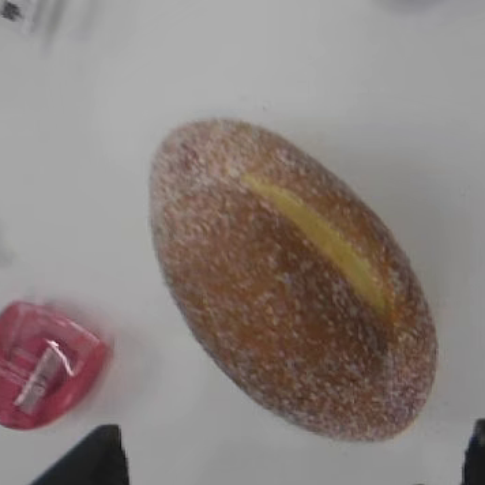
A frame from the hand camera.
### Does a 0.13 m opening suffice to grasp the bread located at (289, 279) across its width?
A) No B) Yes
B) Yes

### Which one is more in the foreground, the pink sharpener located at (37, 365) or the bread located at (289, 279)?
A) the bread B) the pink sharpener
A) the bread

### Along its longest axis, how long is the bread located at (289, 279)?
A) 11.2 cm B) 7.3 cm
A) 11.2 cm

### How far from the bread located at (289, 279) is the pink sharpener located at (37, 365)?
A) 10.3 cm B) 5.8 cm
A) 10.3 cm

